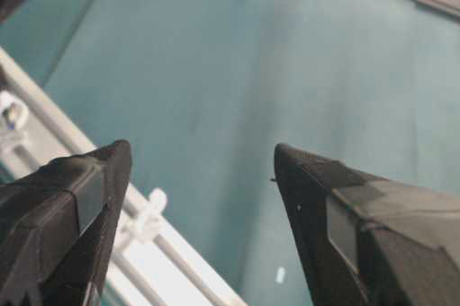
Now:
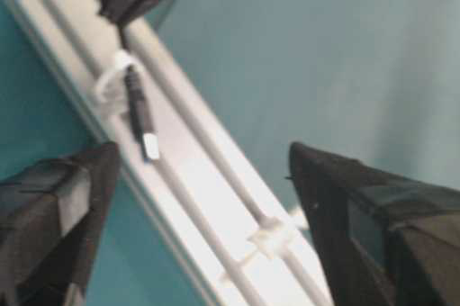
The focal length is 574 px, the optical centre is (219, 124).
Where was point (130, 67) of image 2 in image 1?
[13, 105]
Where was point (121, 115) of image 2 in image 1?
[15, 149]
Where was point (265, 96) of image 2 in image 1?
[137, 128]
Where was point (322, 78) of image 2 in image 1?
[184, 110]
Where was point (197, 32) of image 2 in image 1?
[77, 86]
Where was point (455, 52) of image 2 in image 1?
[292, 81]
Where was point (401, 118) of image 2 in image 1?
[251, 134]
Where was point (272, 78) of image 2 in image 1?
[142, 114]
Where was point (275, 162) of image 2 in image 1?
[149, 177]
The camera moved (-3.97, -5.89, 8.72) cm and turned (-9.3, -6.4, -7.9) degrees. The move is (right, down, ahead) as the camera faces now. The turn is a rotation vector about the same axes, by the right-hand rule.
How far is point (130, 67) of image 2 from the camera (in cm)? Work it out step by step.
In image 1: (13, 105)
Lens distortion: small
With the camera's turn undone = (13, 105) rotated by (9.3, 6.4, 7.9) degrees = (90, -11)
Parallax in y = -11 − 67 = -78 px
Pixels from centre = -11 − 124 = -135 px
Depth = (focal length × move down − pixels from centre × move ahead) / parallax = (574 × (-5.89) − (-135) × 8.72) / (-78) = (-3380.86 − (-1177.2)) / (-78) = -2203.66 / (-78) = 28.3 cm
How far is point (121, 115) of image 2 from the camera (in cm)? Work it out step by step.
In image 1: (15, 149)
Lens distortion: small
With the camera's turn undone = (15, 149) rotated by (9.3, 6.4, 7.9) degrees = (88, 33)
Parallax in y = 33 − 115 = -82 px
Pixels from centre = 33 − 124 = -91 px
Depth = (focal length × move down − pixels from centre × move ahead) / parallax = (574 × (-5.89) − (-91) × 8.72) / (-82) = (-3380.86 − (-793.52)) / (-82) = -2587.34 / (-82) = 31.6 cm
